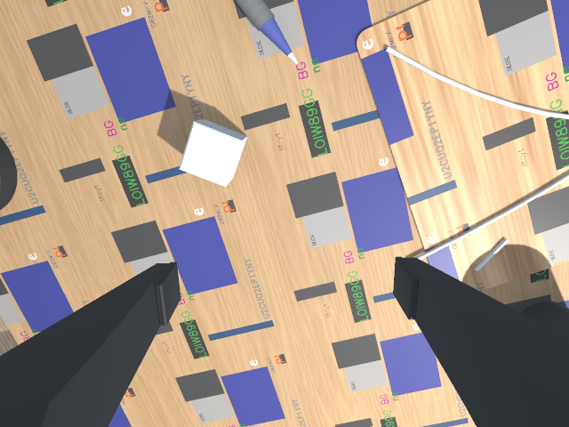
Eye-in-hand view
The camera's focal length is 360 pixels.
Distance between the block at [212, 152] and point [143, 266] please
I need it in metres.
0.144
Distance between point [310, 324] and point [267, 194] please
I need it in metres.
0.138
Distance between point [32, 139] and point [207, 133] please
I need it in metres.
0.165
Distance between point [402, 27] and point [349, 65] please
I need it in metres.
0.047
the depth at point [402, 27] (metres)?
0.279
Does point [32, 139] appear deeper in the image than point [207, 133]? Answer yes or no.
yes
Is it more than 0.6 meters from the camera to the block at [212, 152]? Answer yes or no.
no
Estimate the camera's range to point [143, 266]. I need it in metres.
0.346
